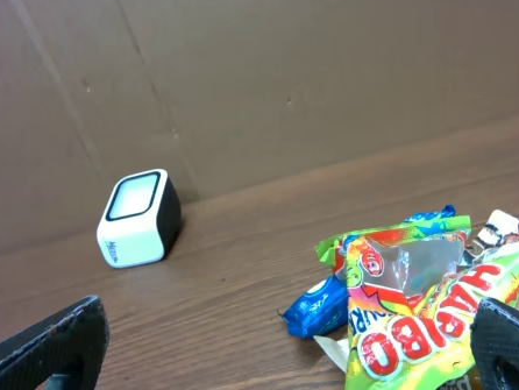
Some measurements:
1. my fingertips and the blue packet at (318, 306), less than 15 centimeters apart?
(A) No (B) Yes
A
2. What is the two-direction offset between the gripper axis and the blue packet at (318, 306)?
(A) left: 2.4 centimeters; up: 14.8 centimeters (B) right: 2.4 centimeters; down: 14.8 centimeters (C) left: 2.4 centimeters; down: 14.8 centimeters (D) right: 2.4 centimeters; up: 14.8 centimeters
B
